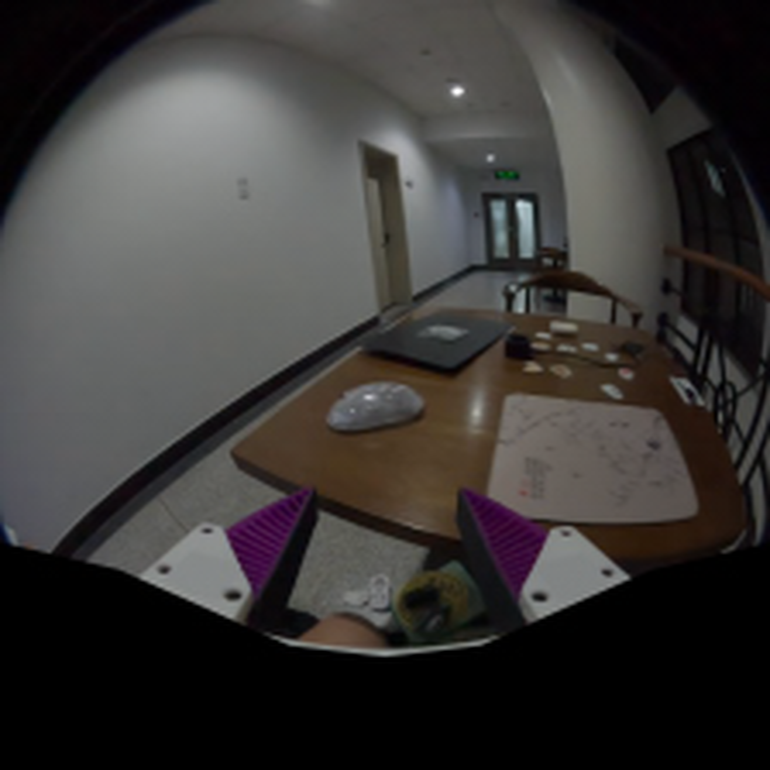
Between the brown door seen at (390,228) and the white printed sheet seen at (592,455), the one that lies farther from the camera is the brown door.
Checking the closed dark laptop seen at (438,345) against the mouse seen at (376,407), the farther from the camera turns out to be the closed dark laptop.
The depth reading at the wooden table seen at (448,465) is 11.1 inches.
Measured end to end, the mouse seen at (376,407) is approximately 4.6 inches.
